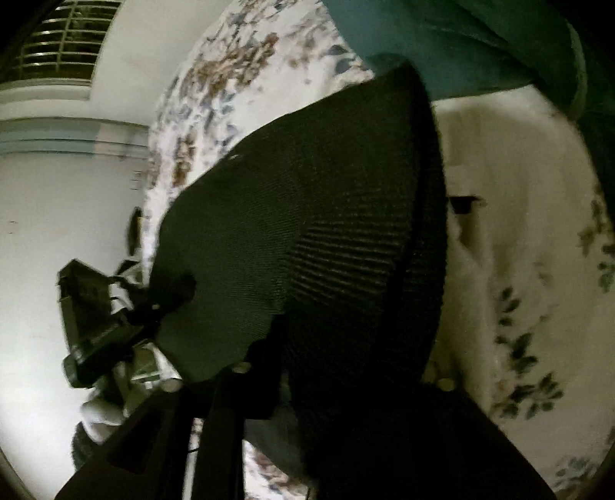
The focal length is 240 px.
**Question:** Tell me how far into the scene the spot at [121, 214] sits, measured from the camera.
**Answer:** 115.3 centimetres

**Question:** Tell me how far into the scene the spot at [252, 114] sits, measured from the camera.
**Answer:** 28.1 centimetres

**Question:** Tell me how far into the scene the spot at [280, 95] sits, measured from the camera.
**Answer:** 24.8 centimetres

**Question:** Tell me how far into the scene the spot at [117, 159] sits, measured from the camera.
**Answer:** 107.8 centimetres

